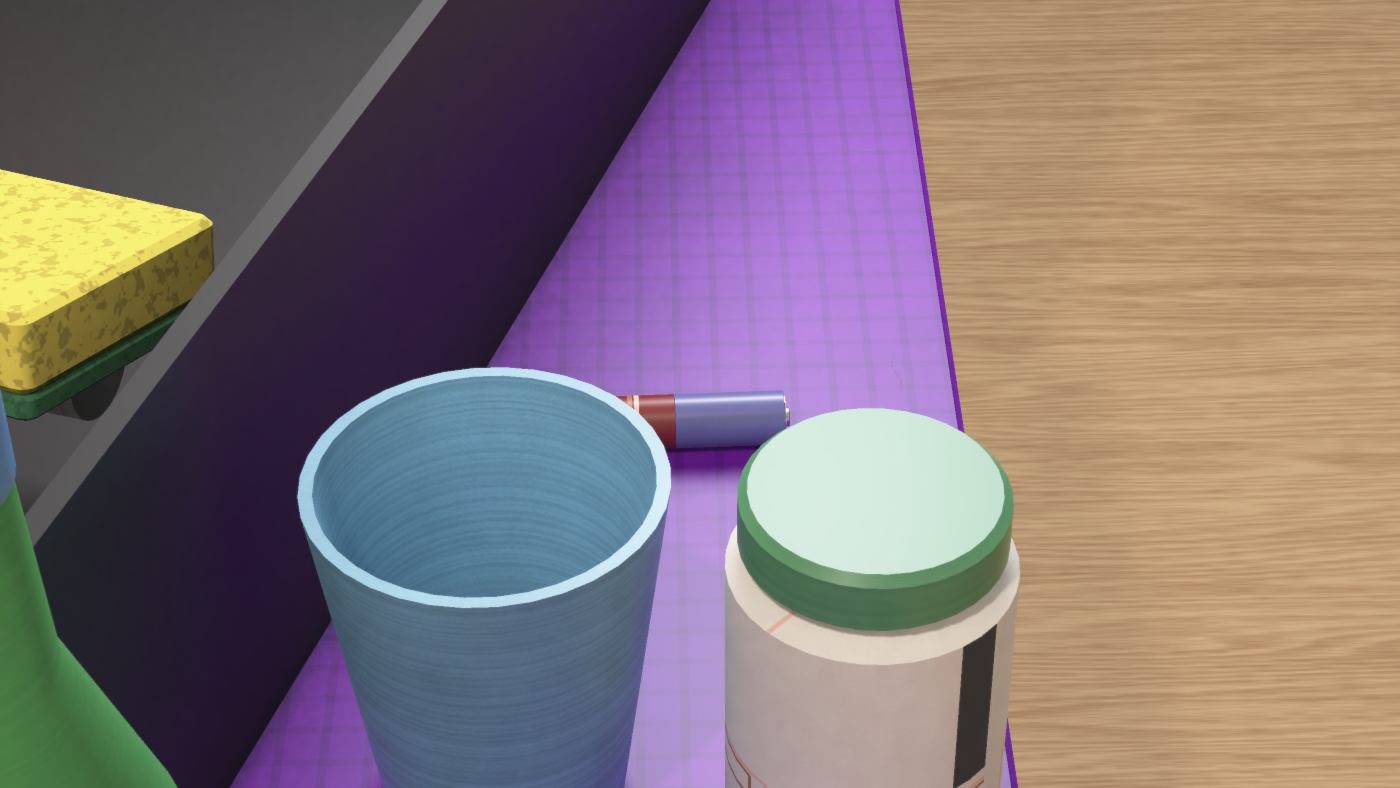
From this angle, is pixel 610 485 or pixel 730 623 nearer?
pixel 730 623

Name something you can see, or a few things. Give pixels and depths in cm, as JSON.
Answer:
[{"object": "jar", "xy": [869, 608], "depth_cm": 53.8}]

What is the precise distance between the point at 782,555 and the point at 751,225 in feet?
0.918

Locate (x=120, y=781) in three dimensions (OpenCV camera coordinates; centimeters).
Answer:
(-8.8, 5.9, 41.8)

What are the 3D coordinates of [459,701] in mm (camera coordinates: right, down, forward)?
(-50, 64, 570)

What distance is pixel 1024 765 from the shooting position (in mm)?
1802

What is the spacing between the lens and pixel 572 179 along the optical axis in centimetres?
80.1

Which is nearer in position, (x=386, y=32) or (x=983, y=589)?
(x=983, y=589)

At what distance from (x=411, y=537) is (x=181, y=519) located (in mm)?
60

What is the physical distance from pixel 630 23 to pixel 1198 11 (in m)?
1.811

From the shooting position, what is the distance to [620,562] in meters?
0.558

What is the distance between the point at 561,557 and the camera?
2.057ft

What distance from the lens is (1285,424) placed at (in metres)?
2.078

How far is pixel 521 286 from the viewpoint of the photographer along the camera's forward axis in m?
0.773

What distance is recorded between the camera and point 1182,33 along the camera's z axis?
2.526m

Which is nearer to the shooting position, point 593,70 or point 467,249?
point 467,249

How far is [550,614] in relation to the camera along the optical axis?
0.554 meters

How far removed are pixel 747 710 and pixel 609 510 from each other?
0.063 meters
